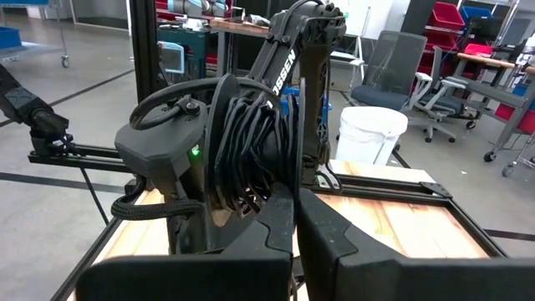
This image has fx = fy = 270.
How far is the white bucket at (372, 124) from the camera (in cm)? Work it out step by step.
Physical size ≈ 37.2 cm
Opposite edges: (339, 130), (397, 138)
Size in the image = √((397 - 339)² + (138 - 130)²) = 59 px
Depth = focal length × physical size / size in the image = 270 × 37.2 / 59 = 170.2 cm
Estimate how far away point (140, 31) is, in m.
0.48
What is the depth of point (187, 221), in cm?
22.5
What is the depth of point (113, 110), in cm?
270.9
